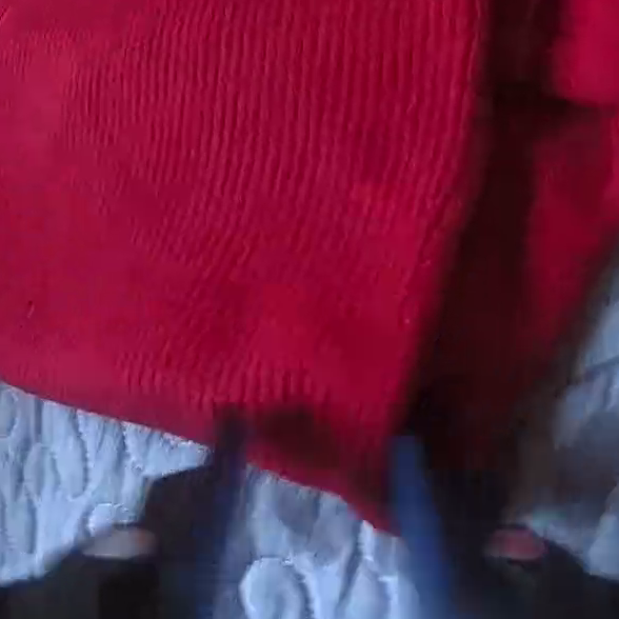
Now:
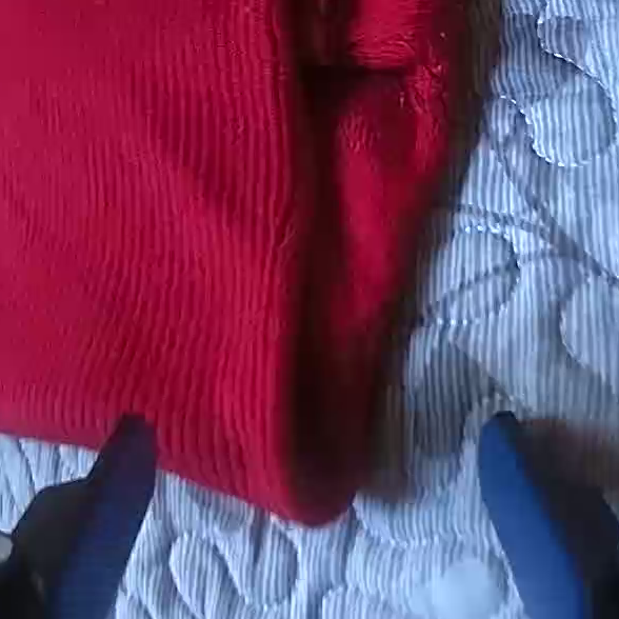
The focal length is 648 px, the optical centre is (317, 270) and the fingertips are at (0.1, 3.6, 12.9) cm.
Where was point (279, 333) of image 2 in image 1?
[410, 344]
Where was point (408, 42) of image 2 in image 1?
[616, 77]
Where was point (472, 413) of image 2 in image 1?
out of view
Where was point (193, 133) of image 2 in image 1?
[339, 123]
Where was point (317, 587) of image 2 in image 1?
out of view
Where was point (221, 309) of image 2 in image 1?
[348, 310]
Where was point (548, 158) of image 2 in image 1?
out of view
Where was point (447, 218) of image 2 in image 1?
out of view
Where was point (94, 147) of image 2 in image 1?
[215, 113]
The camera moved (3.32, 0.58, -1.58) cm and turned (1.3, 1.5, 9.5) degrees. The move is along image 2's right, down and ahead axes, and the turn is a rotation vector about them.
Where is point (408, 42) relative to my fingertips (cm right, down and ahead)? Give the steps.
In image 1: (616, 77)
Lens distortion: too large to triangulate
Estimated depth ≈ 14.3 cm
Right of the camera ≈ 2.1 cm
Down from the camera ≈ -5.3 cm
From the fingertips = (right, down, depth) − fingertips = (2.1, -5.3, 14.3) − (0.1, 3.6, 12.9) = (2.0, -8.9, 1.4) cm
Between the fingers? no
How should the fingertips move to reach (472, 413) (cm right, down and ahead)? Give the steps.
In image 1: out of view, so can't triangulate
Estimated depth ≈ 13.6 cm
Right of the camera ≈ 3.4 cm
Down from the camera ≈ 3.1 cm
From the fingertips = (right, down, depth) − fingertips = (3.4, 3.1, 13.6) − (0.1, 3.6, 12.9) = (3.3, -0.5, 0.7) cm
Between the fingers? maybe
